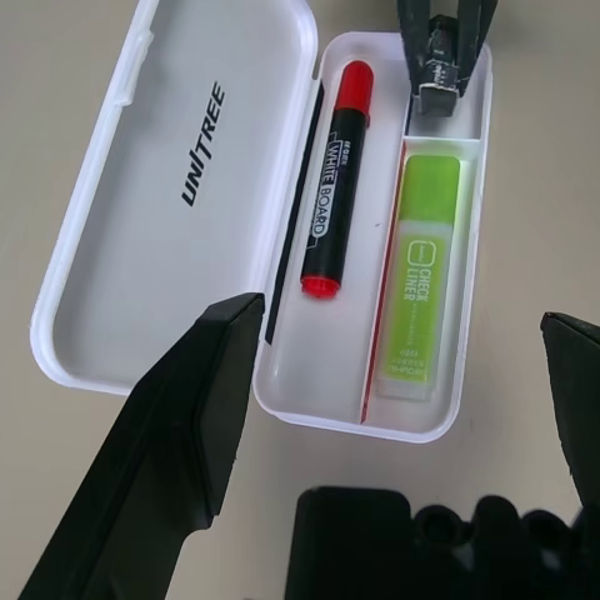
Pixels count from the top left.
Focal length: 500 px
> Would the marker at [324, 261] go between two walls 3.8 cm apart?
Yep
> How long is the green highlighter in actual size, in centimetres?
11.3
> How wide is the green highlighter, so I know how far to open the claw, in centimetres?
2.5
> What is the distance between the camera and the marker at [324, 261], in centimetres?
21.9
